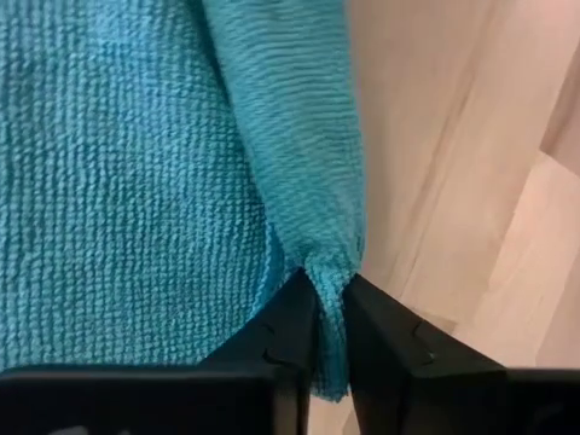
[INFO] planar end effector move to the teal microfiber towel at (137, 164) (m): left 0.049, up 0.036
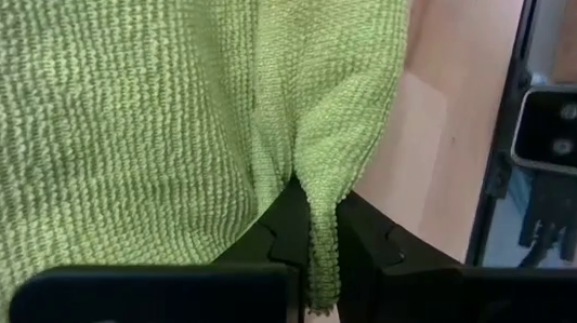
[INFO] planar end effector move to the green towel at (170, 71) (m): left 0.041, up 0.040
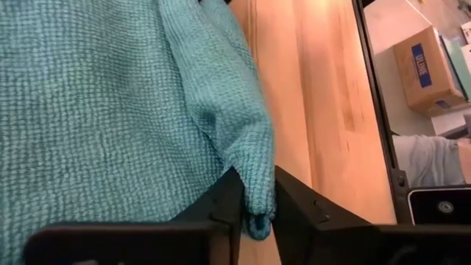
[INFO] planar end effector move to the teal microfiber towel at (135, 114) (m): left 0.053, up 0.029
